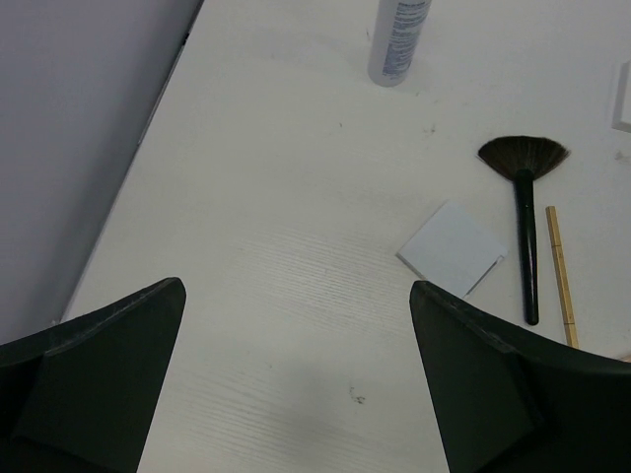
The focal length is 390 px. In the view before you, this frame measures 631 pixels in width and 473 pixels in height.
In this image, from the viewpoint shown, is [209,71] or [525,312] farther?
[209,71]

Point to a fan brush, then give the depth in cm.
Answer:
[523,172], 37.2 cm

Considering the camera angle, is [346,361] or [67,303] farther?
[67,303]

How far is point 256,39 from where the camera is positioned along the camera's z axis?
1.392 ft

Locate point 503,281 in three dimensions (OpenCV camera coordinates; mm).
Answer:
(180, 36, 359)

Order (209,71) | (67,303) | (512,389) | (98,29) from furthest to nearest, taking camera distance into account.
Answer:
(209,71) > (67,303) > (98,29) > (512,389)

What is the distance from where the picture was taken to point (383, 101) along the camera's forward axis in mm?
404

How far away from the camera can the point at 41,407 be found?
2.86 inches

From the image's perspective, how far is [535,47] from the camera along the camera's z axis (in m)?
0.415

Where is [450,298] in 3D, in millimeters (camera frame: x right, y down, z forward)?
(43, 17, 120)

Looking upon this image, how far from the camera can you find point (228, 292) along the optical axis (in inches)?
14.28

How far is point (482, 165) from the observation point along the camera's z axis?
38.5cm

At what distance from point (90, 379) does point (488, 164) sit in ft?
1.277

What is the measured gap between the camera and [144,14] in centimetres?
39.5

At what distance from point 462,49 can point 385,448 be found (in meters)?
0.411

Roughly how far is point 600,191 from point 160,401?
1.528ft

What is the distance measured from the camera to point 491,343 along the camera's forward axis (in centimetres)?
8.4

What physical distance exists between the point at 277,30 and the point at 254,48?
0.113 feet
